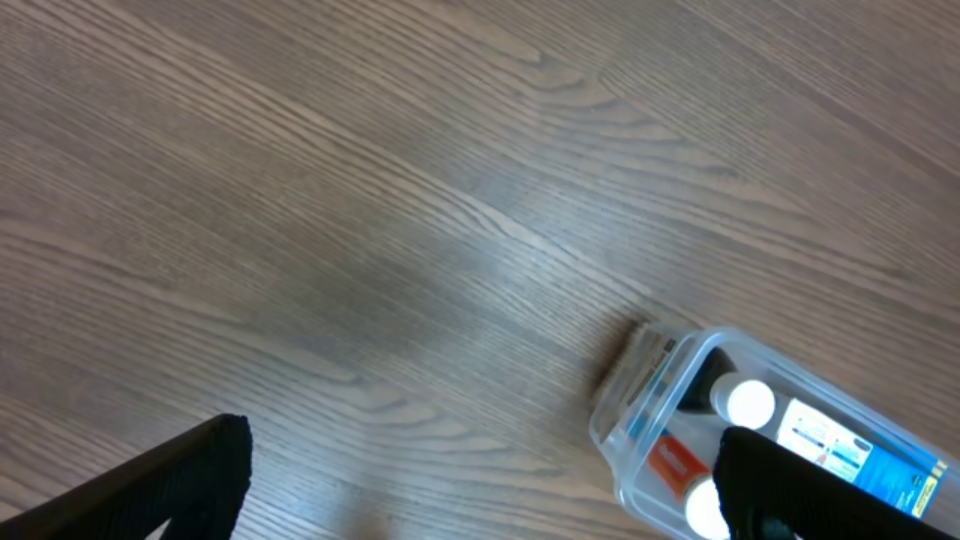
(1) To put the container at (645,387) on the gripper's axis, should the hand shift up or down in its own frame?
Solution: down
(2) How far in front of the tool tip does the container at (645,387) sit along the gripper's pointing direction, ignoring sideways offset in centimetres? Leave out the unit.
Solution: 19.5
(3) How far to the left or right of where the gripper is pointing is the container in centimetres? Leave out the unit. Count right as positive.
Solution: 11.3
